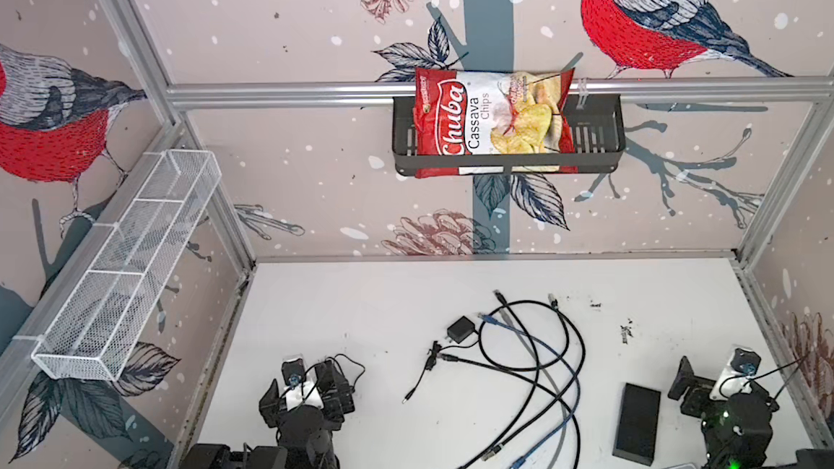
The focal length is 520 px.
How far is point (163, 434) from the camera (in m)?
0.960
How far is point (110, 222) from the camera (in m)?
0.788
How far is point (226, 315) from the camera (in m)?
1.212
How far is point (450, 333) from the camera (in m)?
1.089
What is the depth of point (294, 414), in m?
0.721
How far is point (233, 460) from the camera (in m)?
0.544
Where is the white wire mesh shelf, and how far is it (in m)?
(96, 324), 0.724 m
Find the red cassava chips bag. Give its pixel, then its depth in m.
(456, 112), 0.908 m
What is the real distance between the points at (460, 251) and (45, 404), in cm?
83.8
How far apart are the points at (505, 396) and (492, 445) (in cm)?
10.9
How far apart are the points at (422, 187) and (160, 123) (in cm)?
51.3
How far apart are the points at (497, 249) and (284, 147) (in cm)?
52.9
